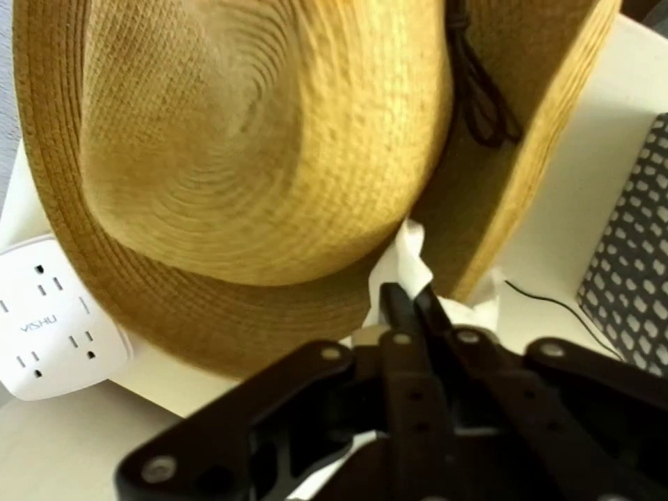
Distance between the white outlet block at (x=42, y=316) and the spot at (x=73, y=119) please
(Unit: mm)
125 millimetres
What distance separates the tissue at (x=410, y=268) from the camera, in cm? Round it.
16 centimetres
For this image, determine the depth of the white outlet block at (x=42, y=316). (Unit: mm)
315 millimetres
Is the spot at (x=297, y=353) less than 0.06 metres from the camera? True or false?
false
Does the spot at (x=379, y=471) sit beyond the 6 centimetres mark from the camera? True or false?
true
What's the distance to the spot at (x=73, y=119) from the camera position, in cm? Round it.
29 centimetres
